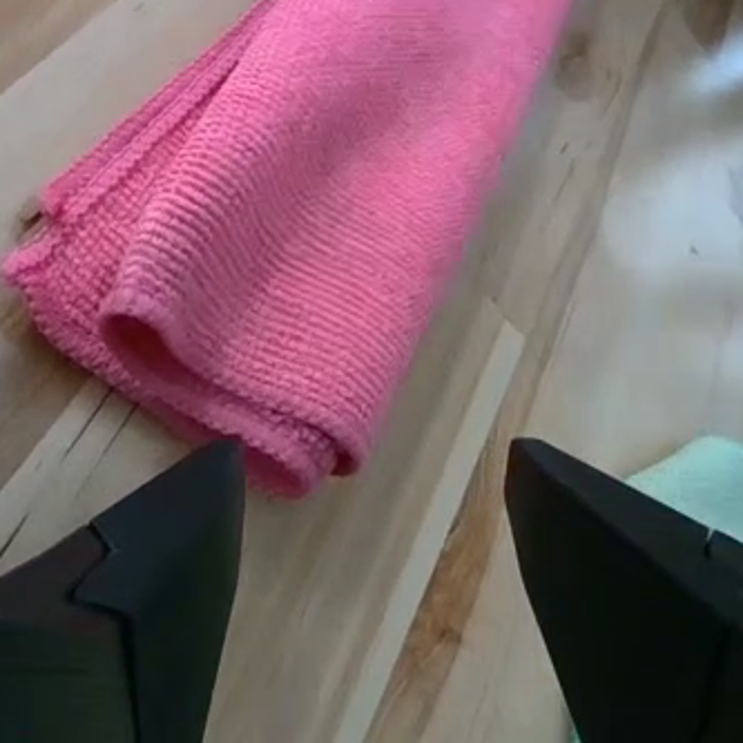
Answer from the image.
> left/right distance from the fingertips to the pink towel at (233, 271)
left by 2.7 cm
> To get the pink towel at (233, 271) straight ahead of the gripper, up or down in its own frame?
up
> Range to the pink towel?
13.0 cm
